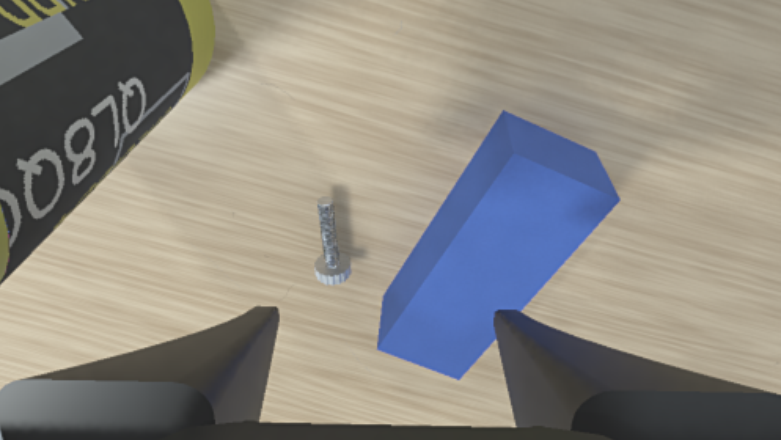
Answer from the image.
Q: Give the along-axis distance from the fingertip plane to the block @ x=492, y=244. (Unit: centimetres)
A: 2.7 centimetres
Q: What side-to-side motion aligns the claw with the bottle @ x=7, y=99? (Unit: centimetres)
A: 5.3 centimetres to the left
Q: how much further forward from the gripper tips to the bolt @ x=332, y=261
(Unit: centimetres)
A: 5.2 centimetres
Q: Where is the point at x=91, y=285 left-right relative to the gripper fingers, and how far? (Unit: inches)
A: 4.3 inches to the left
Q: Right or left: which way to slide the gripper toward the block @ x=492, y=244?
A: right
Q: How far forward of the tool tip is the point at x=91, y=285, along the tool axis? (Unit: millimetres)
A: 75 millimetres
